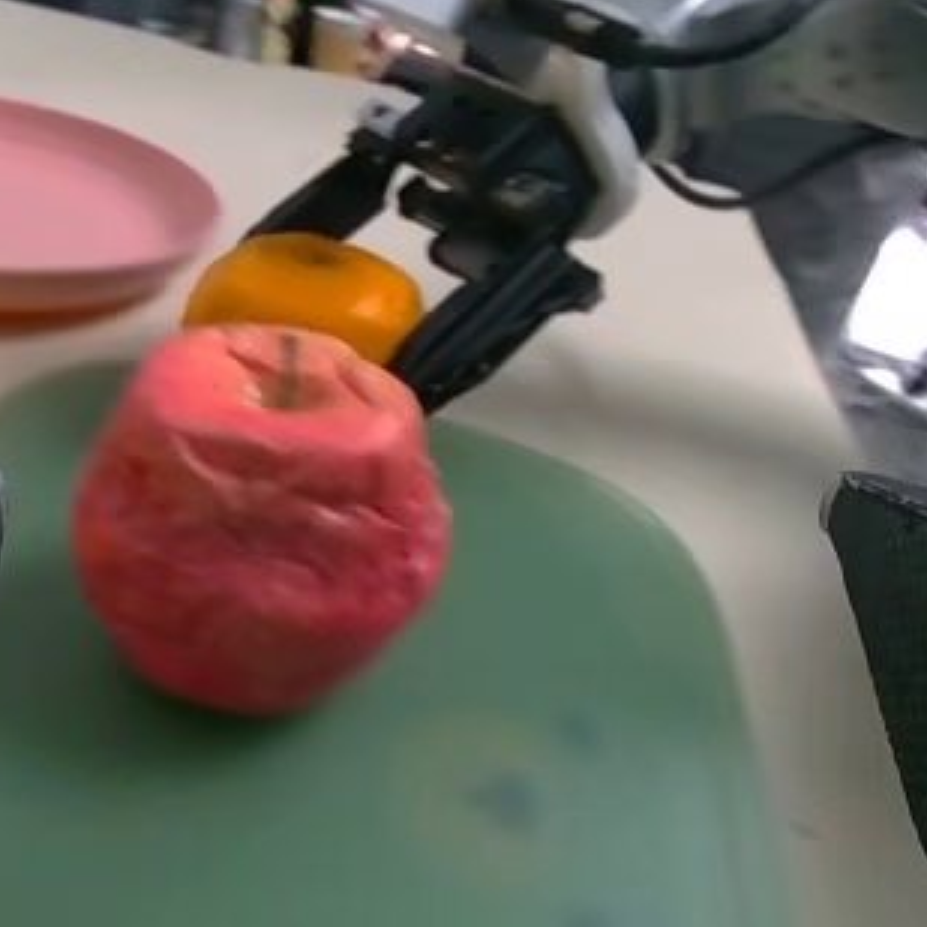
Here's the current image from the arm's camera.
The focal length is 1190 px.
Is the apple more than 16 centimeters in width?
No.
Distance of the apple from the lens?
21.5 centimeters.
